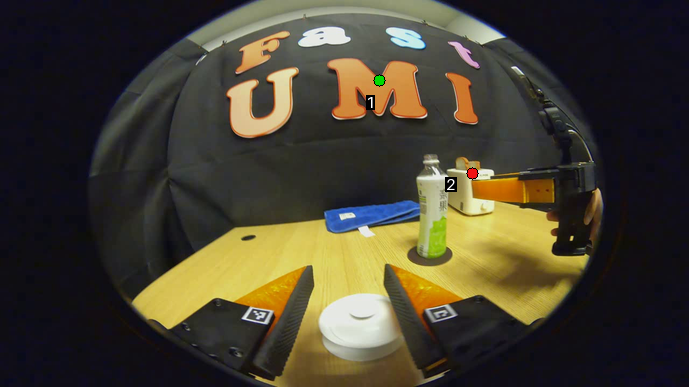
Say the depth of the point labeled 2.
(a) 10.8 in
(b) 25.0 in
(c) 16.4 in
c

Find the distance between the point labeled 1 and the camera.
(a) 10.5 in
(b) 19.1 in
b

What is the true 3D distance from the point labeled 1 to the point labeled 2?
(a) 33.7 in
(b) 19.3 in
b

